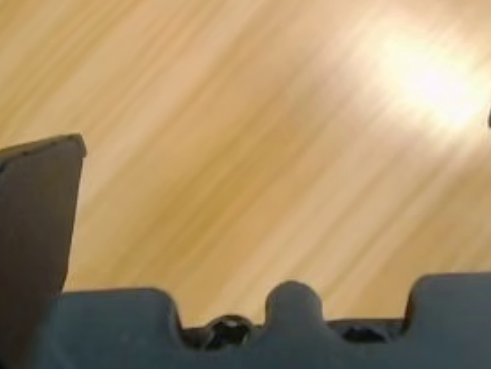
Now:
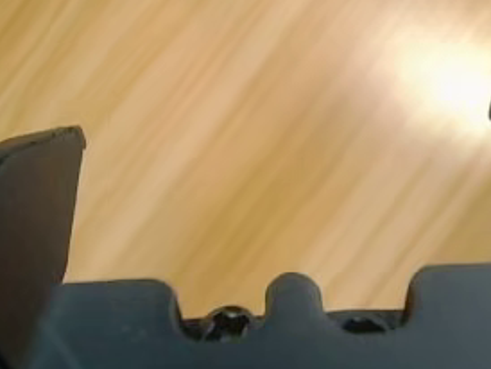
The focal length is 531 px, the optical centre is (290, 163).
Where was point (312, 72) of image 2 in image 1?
[292, 47]
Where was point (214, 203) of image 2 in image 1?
[177, 174]
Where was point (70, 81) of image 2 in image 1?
[30, 29]
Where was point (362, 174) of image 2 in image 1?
[334, 158]
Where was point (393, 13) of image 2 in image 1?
out of view
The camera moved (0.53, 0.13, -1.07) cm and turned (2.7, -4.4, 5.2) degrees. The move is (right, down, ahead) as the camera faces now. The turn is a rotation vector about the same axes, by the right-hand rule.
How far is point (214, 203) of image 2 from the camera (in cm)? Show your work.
Same point in image 1: (177, 174)
Lens distortion: small
Without the rotation = (177, 174) rotated by (-2.7, 4.4, -5.2) degrees = (221, 207)
Disparity in x = 221 - 214 = 7 px, too small to triangulate
Depth ≈ 26.6 cm
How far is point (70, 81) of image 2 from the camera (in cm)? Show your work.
Same point in image 1: (30, 29)
Lens distortion: small
Without the rotation = (30, 29) rotated by (-2.7, 4.4, -5.2) degrees = (72, 81)
Disparity in x = 72 - 70 = 2 px, too small to triangulate
Depth ≈ 26.1 cm
